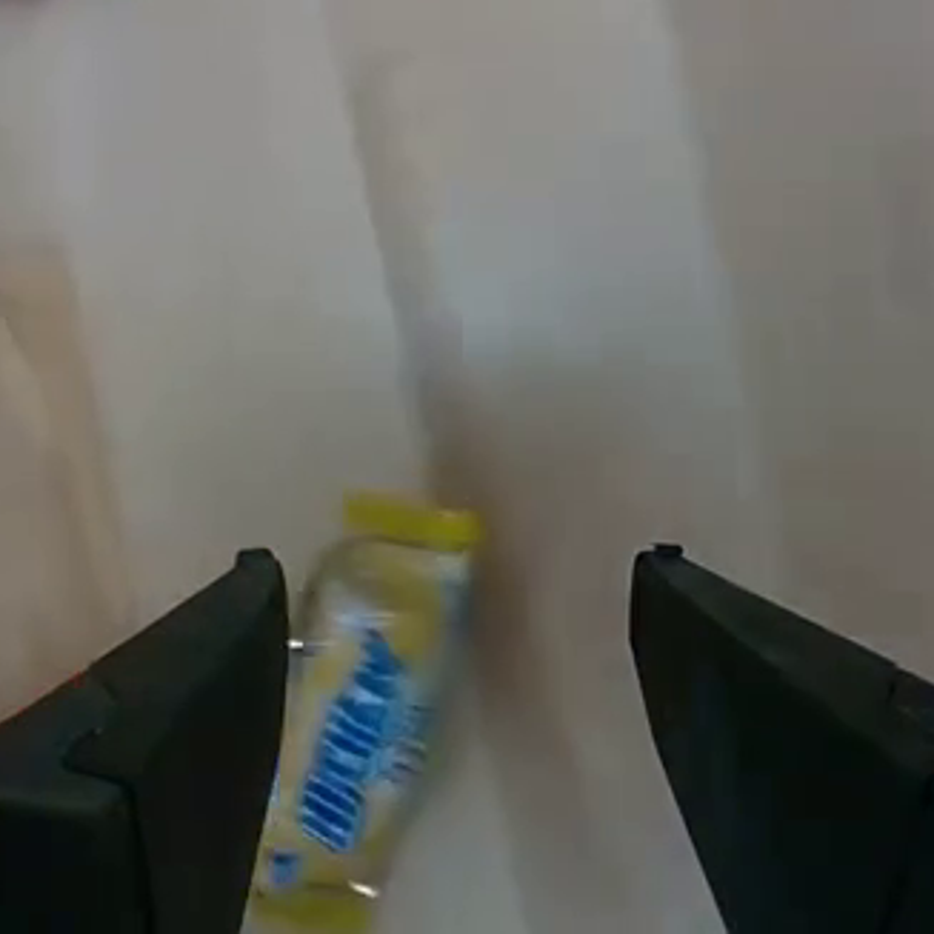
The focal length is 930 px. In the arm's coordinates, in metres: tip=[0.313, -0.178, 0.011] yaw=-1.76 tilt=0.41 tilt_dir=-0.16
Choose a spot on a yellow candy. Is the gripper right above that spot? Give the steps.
Yellow candy: pixel (358, 735)
Spot straight below the gripper: (459, 580)
Offset right in the picture: about -0.013 m
Offset up in the picture: about -0.019 m
Picture right, in the arm's axes = (cos(yaw), sin(yaw)) = (cos(-1.76), sin(-1.76)) = (-0.188, -0.982)
Picture up, in the arm's axes = (-sin(yaw), cos(yaw)) = (0.982, -0.188)
Move = offset right * picture right + offset up * picture up = -0.013 * (-0.188, -0.982) + (-0.019) * (0.982, -0.188) = (-0.016, 0.016) m
Goal = tip + move = (0.313, -0.178) + (-0.016, 0.016) = (0.297, -0.162) m
Distance to move = sqrt((-0.016)^2 + 0.016^2) = 0.023 m
Lined up (within 0.02 m)? 0.023 >= 0.02, so no
